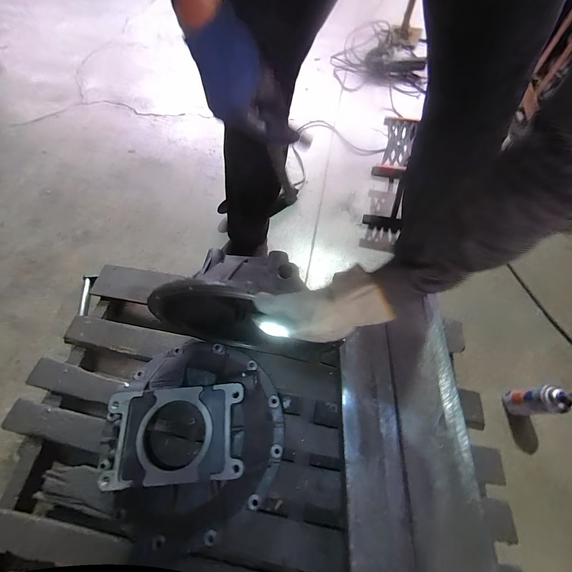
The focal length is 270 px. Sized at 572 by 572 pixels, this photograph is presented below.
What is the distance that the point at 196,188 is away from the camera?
106.8cm

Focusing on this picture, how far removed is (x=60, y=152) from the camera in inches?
43.21

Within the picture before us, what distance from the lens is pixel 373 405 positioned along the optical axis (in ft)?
1.99

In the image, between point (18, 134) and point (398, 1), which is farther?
point (398, 1)

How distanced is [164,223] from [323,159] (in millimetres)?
681

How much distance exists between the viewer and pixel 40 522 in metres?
0.57

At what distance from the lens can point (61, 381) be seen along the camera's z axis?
67.2cm

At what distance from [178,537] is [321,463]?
0.33m

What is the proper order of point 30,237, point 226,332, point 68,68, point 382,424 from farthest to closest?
1. point 68,68
2. point 30,237
3. point 226,332
4. point 382,424

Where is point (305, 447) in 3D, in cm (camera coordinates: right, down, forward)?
(4.3, 35.8, 60.8)

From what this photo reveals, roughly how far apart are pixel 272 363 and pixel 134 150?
1.07 m

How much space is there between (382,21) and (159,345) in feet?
6.65

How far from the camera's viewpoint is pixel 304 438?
0.61 meters

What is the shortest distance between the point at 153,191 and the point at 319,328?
0.97 meters

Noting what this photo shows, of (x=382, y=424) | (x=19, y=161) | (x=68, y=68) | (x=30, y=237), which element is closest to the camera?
(x=382, y=424)

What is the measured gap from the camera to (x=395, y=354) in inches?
26.04

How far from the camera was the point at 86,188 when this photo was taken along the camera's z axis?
3.394 ft

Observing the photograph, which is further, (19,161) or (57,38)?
(57,38)

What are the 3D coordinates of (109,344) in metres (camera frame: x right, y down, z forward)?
(-0.458, 0.151, 0.710)

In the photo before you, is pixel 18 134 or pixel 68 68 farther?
pixel 68 68

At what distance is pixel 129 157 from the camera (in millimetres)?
1130

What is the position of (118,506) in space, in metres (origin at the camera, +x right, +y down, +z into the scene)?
(-0.325, 0.430, 0.534)

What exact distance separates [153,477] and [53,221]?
96.4 cm
